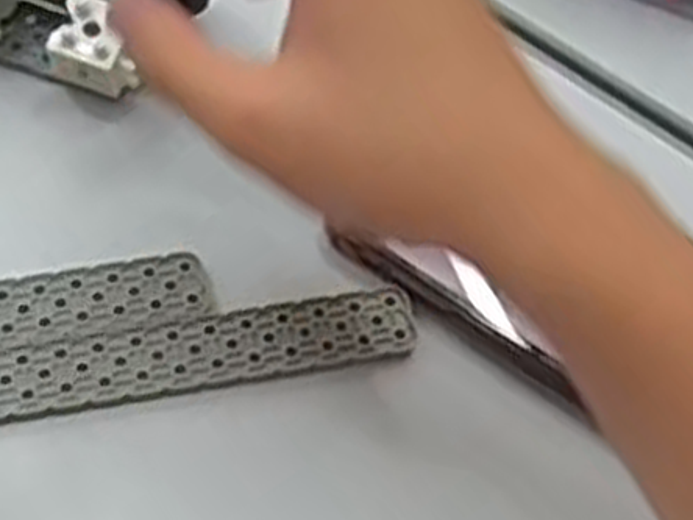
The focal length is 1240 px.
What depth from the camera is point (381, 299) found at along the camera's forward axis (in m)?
0.429

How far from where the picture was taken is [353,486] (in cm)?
39.5

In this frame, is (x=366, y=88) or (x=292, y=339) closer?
(x=366, y=88)

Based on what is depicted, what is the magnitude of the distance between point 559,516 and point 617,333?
0.105m

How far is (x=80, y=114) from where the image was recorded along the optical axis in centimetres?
45.0

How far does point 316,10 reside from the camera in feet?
1.034

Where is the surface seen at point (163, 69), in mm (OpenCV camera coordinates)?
(-50, -52, 334)

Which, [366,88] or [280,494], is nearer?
[366,88]

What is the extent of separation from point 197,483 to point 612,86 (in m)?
0.228

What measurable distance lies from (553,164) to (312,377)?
12.9 centimetres

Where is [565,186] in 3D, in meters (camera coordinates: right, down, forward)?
(0.053, -0.018, 0.315)

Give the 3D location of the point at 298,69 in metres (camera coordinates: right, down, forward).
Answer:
(-0.012, -0.048, 0.315)

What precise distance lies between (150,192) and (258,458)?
10.8 cm

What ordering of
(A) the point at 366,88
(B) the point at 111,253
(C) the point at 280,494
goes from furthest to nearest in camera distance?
(B) the point at 111,253, (C) the point at 280,494, (A) the point at 366,88

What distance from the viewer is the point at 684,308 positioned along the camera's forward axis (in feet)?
1.031

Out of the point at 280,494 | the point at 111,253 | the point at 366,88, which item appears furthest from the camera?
the point at 111,253

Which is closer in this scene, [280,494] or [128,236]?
[280,494]

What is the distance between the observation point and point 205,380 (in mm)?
404

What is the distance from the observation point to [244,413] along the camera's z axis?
400 mm

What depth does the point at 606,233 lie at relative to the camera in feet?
1.032

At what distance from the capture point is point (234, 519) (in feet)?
1.250

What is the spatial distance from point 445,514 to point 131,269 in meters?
0.132

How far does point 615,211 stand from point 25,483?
19.2 cm
